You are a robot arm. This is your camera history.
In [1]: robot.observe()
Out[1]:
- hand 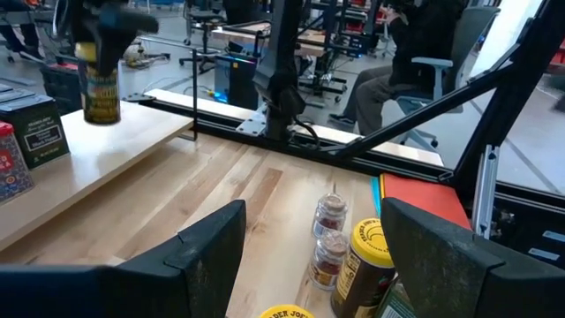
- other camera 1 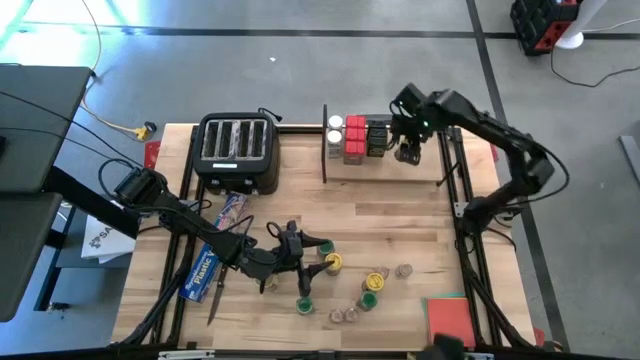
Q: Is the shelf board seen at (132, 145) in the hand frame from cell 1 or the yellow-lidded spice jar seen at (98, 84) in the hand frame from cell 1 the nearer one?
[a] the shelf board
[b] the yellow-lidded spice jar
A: b
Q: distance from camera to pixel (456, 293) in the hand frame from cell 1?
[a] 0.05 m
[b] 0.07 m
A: b
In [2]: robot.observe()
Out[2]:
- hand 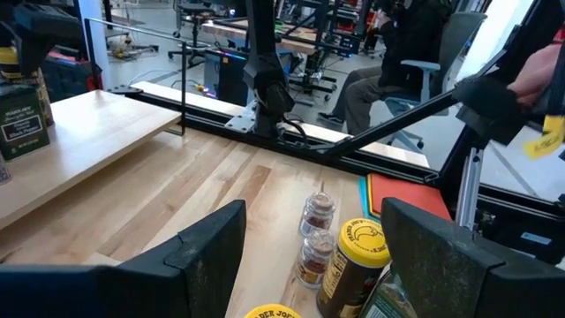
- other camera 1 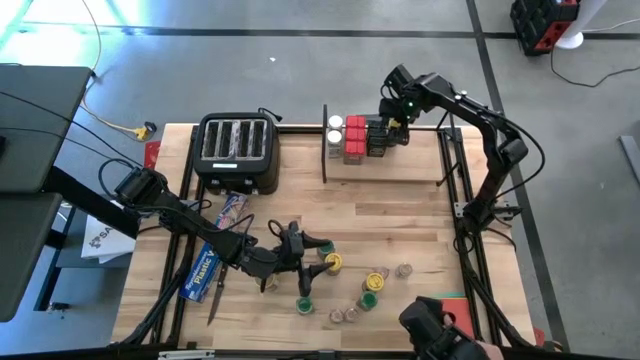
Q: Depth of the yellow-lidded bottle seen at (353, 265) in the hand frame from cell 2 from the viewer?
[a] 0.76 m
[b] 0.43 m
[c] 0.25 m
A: c
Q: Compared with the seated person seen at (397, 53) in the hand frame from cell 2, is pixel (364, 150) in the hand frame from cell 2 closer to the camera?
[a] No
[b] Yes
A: b
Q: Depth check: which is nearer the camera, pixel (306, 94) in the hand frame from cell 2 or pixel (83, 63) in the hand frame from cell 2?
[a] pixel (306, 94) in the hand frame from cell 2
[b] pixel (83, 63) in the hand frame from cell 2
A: b
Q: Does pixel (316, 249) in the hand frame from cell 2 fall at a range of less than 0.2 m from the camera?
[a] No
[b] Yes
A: a
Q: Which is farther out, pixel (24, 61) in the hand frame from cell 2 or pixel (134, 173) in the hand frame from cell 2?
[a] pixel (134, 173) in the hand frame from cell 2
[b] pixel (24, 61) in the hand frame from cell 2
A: a
